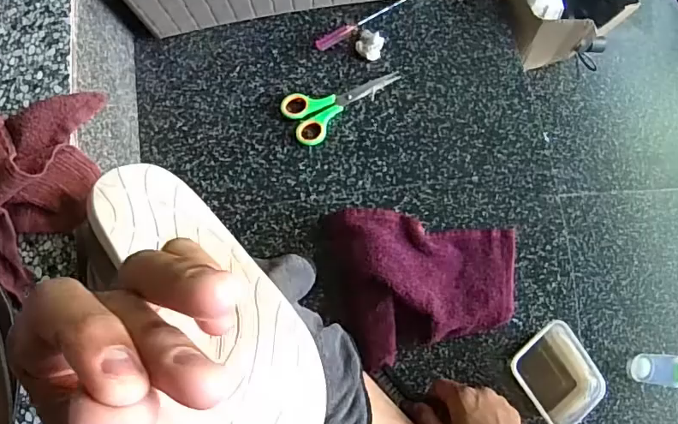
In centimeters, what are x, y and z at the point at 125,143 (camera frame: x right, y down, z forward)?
(-24.0, -8.4, 56.9)

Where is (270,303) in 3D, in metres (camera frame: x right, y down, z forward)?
(-0.051, 0.068, 0.386)

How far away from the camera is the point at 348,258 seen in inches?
21.92

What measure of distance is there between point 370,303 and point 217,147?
258 millimetres

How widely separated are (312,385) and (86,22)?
0.439 metres

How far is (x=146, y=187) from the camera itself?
0.391 meters

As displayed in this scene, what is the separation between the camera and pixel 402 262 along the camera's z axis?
21.59 inches

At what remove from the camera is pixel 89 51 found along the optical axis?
50.6cm

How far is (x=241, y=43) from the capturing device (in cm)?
65.1

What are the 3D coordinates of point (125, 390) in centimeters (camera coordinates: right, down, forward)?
(-4.7, 3.9, 10.5)

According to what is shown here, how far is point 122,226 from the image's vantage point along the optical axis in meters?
0.367

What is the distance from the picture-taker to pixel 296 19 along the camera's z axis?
2.155 ft

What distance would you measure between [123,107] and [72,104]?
0.481 ft

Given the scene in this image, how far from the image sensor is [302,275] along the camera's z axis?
1.535ft

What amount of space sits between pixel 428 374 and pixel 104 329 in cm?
49.9

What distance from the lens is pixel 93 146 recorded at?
485mm
